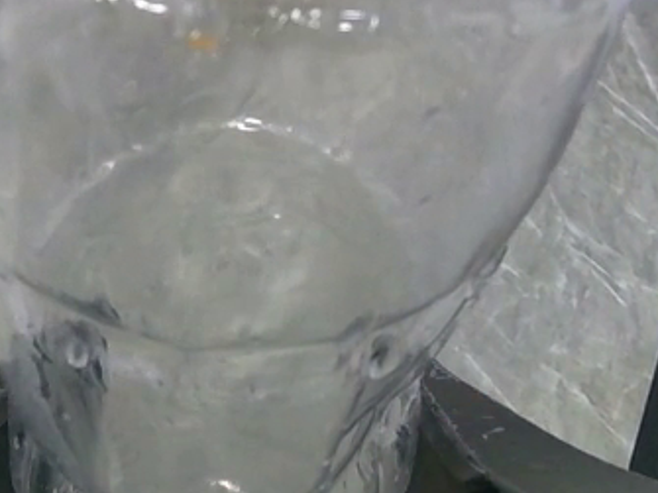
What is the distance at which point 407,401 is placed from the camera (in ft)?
0.347

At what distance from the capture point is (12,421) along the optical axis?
0.101m

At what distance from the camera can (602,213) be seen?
0.440m

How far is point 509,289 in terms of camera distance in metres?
0.388

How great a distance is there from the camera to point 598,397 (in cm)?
37.0

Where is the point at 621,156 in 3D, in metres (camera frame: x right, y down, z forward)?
(0.174, -0.054, 0.473)

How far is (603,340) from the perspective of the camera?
15.35 inches

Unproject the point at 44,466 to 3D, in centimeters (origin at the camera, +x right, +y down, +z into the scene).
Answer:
(-3.8, 2.9, 10.0)

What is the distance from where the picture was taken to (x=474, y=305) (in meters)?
0.376

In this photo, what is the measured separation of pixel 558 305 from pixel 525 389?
0.181 feet

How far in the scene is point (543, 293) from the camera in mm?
395

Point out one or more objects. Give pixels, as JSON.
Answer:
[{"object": "clear bottle", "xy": [228, 250]}]

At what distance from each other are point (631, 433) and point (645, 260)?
0.350 ft
